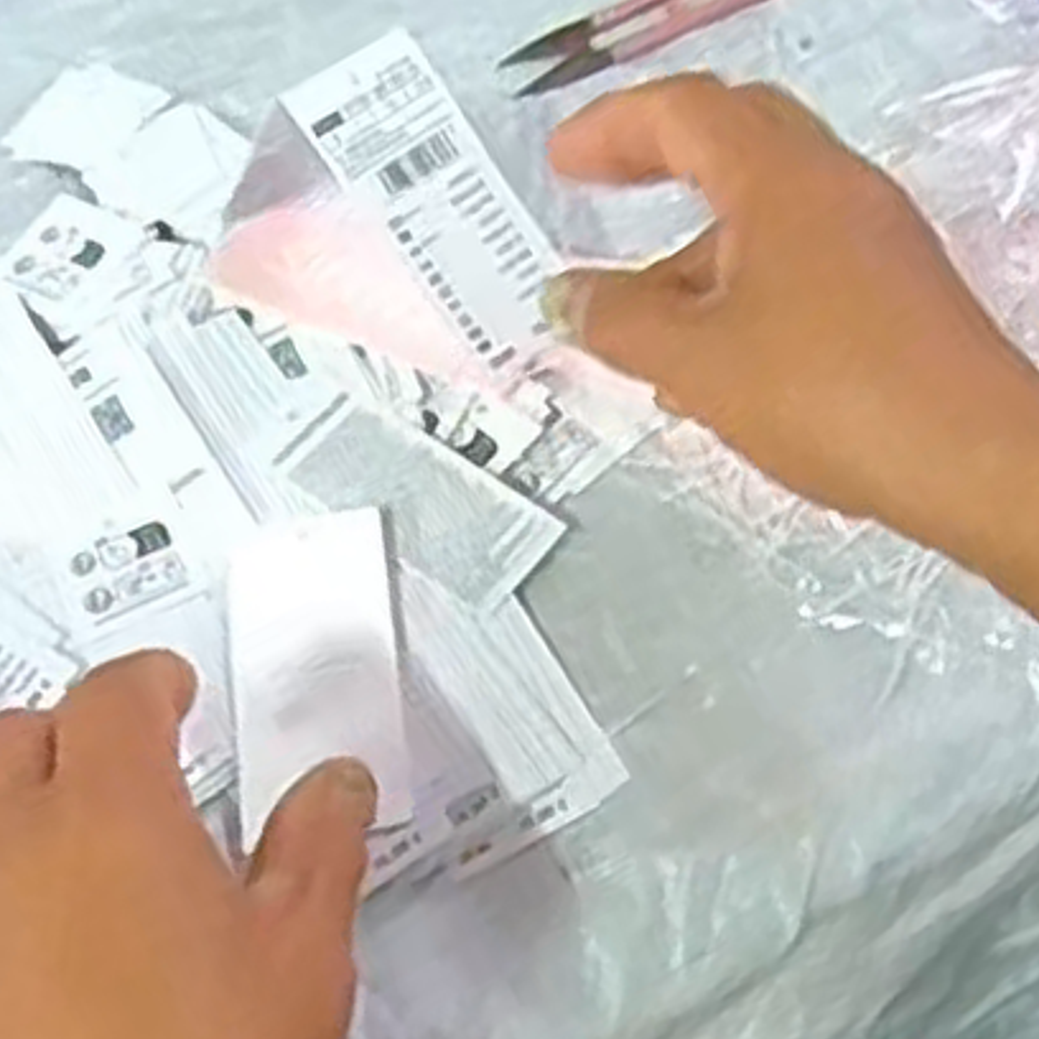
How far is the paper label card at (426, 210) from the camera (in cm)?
43.9
